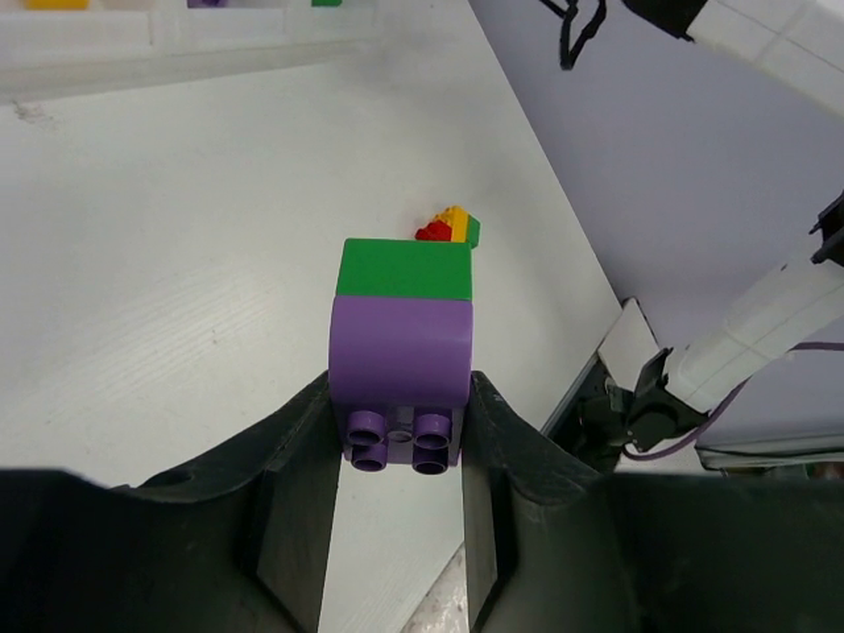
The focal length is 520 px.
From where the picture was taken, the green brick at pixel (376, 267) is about 12.1 cm away.
